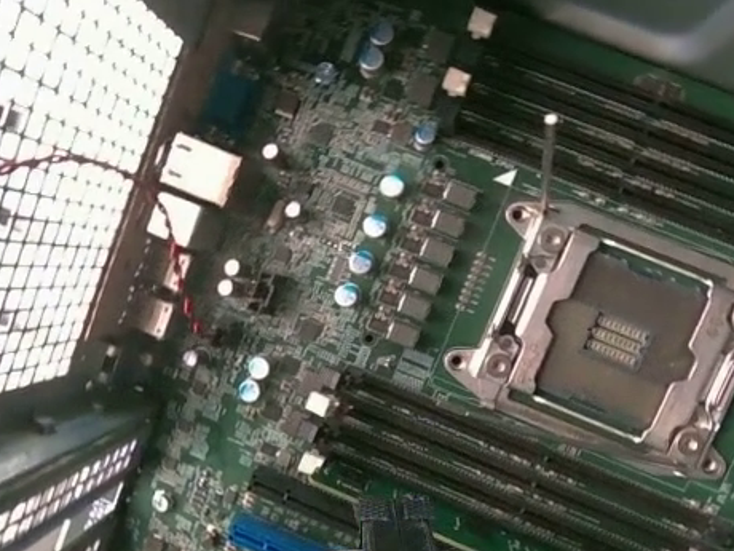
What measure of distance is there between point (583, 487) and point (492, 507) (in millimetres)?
33

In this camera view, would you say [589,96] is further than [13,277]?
Yes

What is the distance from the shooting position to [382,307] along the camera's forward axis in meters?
0.226

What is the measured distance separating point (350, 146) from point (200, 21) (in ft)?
0.210

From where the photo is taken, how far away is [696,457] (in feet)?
0.694

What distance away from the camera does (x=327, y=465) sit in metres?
0.218

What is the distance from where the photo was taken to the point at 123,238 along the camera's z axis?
0.661 ft

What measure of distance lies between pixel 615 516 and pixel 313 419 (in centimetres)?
11.1

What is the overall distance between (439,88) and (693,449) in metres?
0.151

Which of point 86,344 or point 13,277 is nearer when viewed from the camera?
point 13,277

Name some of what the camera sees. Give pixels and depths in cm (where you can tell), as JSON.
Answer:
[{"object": "bare CPU socket", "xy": [626, 339], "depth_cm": 21.8}, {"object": "perforated case wall", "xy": [7, 174]}]

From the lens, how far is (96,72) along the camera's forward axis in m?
0.160

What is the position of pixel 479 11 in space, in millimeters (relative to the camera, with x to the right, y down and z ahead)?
(36, -84, 204)

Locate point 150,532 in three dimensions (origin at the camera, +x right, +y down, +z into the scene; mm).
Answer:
(-84, 100, 237)

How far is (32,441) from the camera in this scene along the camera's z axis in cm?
17.4

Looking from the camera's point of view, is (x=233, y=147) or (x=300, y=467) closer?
(x=300, y=467)

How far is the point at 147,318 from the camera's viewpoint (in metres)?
0.220

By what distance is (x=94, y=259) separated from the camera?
192 mm
